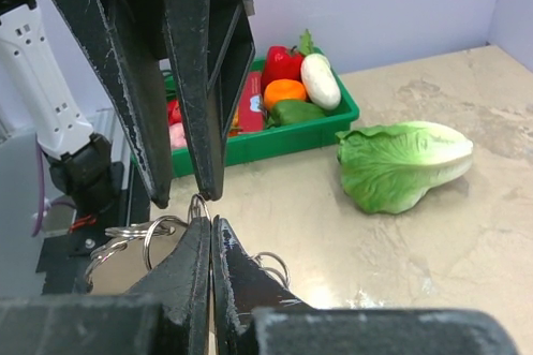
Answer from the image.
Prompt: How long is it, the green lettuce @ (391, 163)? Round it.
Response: around 0.17 m

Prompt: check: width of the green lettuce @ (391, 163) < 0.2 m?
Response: yes

